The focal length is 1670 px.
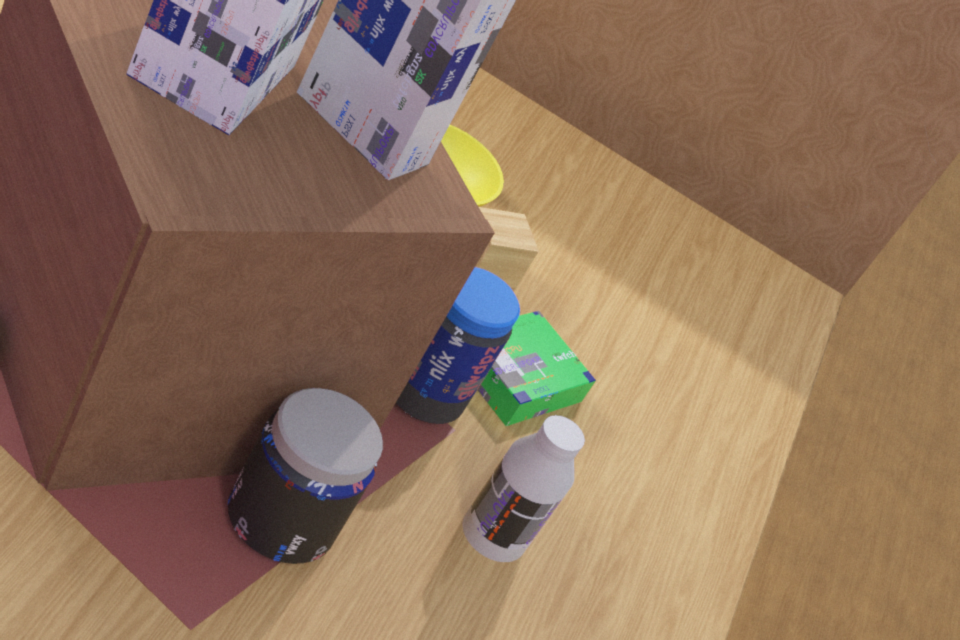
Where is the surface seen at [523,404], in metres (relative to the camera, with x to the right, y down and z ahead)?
(0.032, 0.063, 1.248)

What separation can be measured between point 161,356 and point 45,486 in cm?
12.8

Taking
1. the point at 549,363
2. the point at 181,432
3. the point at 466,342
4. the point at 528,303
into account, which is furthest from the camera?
the point at 528,303

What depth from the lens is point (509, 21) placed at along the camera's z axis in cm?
162.9

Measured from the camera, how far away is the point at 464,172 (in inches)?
57.26

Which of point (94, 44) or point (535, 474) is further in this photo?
point (535, 474)

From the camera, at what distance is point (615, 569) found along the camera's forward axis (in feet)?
3.952

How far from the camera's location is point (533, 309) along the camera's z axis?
4.514 feet

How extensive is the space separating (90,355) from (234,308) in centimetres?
8.7

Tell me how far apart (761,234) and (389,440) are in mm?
595

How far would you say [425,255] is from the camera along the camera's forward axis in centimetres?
101.7

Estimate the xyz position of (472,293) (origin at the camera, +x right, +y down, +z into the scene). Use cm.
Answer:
(-0.5, -1.9, 117.4)

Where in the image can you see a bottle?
(524, 491)

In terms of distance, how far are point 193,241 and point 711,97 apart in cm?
79.2

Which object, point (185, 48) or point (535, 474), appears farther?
point (535, 474)

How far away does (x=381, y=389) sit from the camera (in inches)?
43.67

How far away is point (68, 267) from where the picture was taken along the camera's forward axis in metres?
0.990

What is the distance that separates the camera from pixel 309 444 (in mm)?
1025
